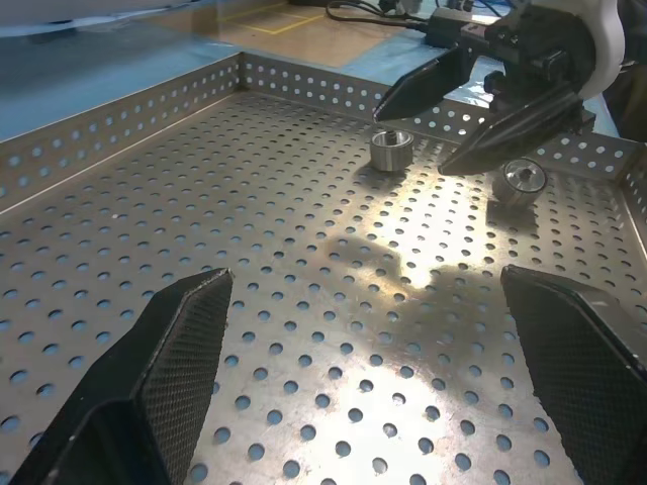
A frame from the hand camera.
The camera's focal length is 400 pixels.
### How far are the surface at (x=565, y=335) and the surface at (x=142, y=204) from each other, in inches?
Somewhere around 10.2 in.

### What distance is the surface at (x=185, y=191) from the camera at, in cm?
Roughly 28.4 cm from the viewpoint.

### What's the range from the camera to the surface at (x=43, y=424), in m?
About 0.152 m from the camera.

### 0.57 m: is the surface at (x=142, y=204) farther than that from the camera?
No

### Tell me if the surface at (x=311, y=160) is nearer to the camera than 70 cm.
Yes

